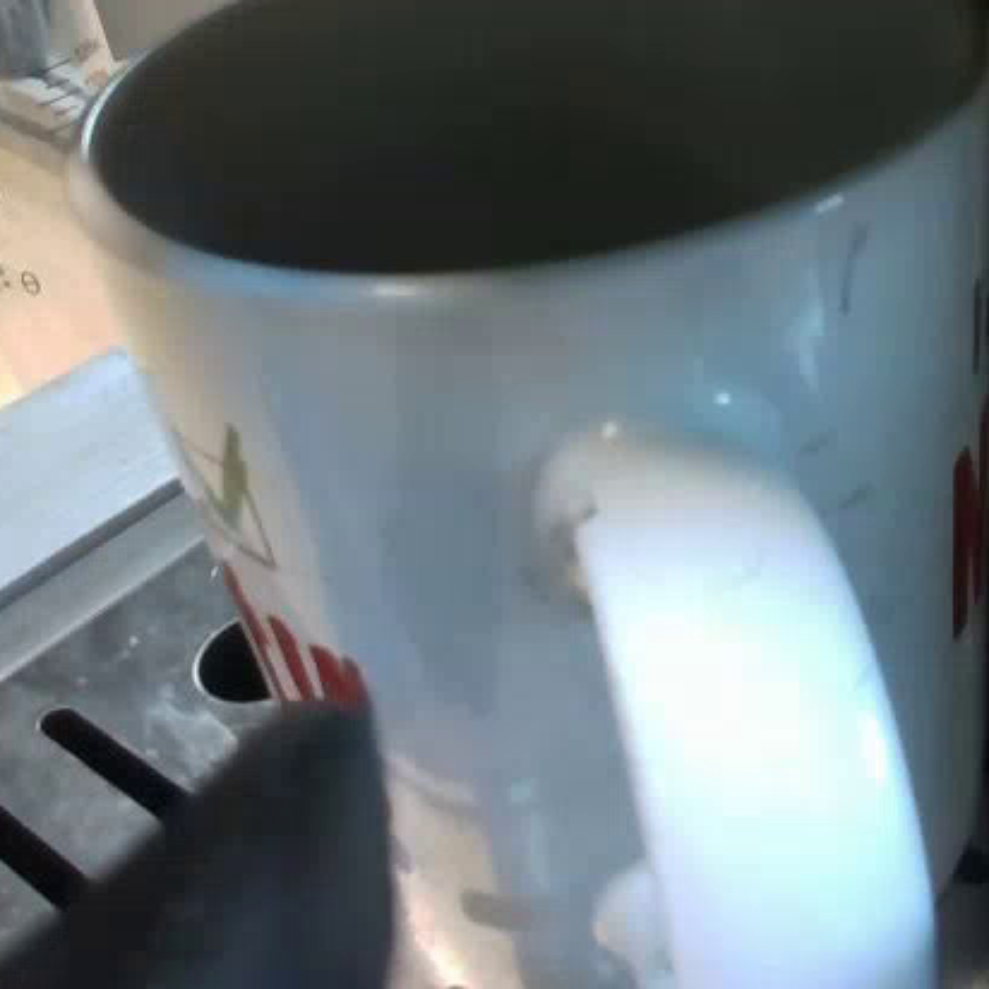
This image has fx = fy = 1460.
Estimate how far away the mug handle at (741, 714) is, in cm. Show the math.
Physical span ≈ 1.7 cm
Edge pixels: (624, 749), (880, 674)
Span in the image = √((880 − 624)² + (749 − 674)²) = 267 px
Depth = focal length × physical span / span in the image = 1460 × 1.7 / 267 = 9.3 cm
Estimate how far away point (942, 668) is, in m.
0.145
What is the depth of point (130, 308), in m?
0.117
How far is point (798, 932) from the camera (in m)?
0.086
